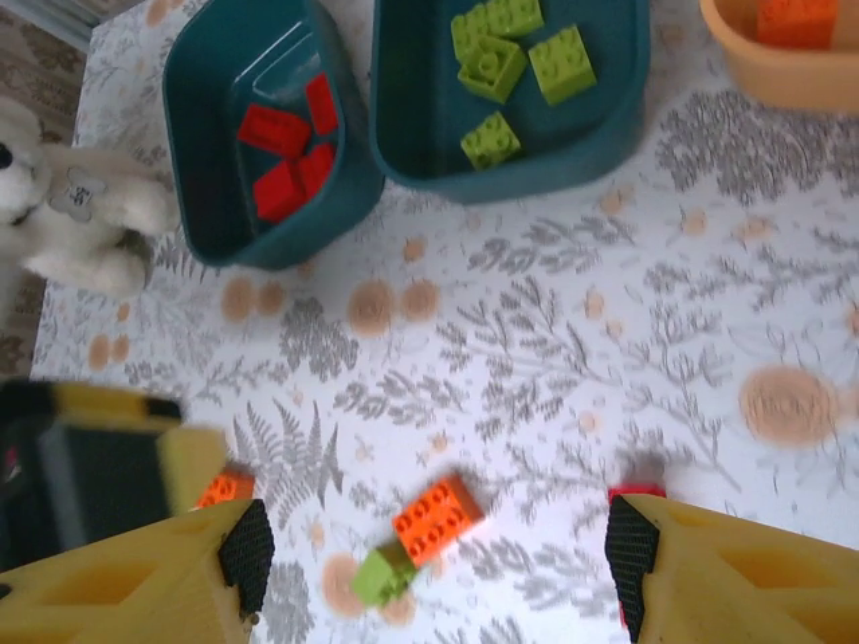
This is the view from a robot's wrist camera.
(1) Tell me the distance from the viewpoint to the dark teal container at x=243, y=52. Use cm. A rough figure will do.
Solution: 48 cm
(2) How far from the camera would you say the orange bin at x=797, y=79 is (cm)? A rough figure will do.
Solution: 23 cm
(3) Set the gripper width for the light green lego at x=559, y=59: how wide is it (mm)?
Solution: 31 mm
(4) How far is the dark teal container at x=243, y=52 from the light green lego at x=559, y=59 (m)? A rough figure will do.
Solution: 0.31 m
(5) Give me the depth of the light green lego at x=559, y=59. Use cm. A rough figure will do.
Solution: 32 cm
